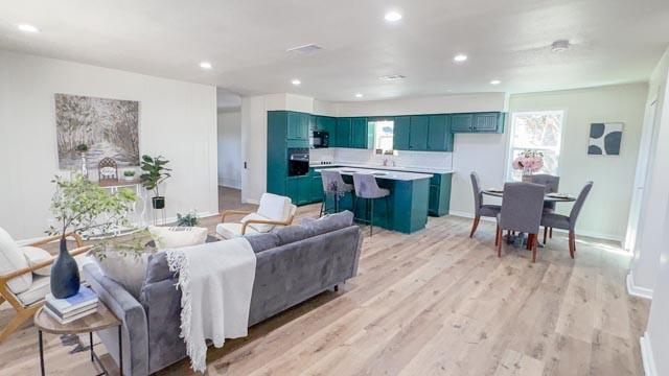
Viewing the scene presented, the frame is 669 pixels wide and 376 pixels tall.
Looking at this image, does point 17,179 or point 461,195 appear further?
point 461,195

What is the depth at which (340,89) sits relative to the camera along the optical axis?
6379 mm

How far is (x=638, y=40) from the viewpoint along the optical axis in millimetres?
3104

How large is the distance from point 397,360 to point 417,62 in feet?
10.9

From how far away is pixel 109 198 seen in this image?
6.25 ft

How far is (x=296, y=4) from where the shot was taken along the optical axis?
2482 mm

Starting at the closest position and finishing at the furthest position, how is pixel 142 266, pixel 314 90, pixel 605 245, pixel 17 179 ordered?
1. pixel 142 266
2. pixel 17 179
3. pixel 605 245
4. pixel 314 90

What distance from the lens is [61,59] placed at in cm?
441

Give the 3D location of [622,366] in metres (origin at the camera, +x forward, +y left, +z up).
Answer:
(2.34, -2.01, -1.24)

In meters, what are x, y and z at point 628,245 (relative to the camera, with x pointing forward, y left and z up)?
(4.91, -4.31, -0.85)

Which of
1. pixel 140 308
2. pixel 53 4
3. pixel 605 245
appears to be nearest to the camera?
pixel 140 308

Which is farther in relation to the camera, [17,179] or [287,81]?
[287,81]

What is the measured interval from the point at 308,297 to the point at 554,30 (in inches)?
124

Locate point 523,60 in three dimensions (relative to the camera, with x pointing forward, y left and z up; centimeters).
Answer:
(389, -219, 149)

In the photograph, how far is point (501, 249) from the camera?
462 cm

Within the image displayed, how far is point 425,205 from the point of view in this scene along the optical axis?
590 cm

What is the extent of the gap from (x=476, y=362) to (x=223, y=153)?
952cm

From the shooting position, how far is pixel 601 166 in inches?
219

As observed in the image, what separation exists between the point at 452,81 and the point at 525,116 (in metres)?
2.04

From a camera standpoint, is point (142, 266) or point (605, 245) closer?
point (142, 266)

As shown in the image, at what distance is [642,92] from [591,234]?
235cm

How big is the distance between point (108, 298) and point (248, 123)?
635 centimetres

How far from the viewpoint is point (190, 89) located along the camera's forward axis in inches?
231
